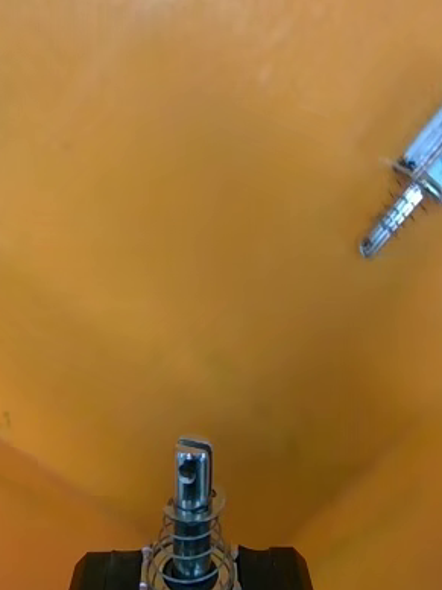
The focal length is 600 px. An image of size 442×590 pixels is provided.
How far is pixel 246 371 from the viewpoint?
192 millimetres

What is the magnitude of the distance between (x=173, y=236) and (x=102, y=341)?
4.1 cm

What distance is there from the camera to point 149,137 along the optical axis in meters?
0.162

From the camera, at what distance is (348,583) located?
0.618 ft

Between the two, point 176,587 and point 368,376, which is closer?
point 176,587

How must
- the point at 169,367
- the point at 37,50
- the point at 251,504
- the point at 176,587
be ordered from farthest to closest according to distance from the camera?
the point at 251,504, the point at 169,367, the point at 37,50, the point at 176,587

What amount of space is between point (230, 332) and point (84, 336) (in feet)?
0.148

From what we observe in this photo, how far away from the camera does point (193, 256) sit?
17.6 centimetres

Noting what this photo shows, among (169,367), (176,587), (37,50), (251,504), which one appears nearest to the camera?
(176,587)

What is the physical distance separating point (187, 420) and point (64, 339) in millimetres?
48

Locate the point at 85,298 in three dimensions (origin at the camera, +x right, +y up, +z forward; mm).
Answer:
(-41, -1, 179)

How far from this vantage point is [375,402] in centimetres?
19.9

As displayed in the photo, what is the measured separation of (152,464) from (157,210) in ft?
0.291

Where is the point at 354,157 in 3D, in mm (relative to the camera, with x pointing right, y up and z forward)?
(37, 38, 168)

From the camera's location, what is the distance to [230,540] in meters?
0.218

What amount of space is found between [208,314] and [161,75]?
0.231 feet

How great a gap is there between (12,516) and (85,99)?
0.125 m

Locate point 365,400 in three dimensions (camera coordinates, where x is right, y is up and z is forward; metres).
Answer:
(0.047, -0.035, 0.199)

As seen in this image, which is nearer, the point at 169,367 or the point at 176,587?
the point at 176,587

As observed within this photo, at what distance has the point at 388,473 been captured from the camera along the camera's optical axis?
0.204 metres

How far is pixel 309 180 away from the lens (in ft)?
0.557

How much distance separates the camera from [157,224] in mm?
172

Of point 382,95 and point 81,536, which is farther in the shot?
point 81,536
